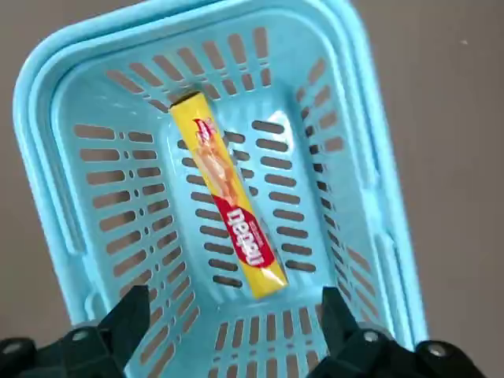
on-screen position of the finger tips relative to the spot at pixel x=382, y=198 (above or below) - below
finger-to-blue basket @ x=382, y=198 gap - 0.111 m
